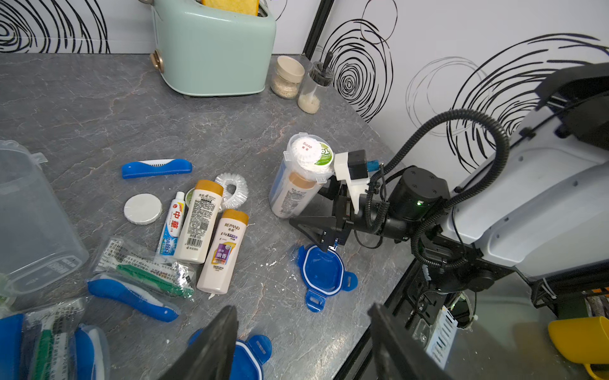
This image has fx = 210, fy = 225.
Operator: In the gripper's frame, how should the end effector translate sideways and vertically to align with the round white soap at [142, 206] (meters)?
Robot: left: 0.234 m, down: 0.070 m
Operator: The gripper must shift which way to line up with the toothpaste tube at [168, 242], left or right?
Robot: left
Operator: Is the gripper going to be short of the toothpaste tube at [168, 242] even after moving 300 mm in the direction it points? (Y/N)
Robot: N
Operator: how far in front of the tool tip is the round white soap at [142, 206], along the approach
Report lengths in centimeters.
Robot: ~20.7 cm
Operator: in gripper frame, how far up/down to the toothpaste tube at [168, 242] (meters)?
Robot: down: 0.108 m
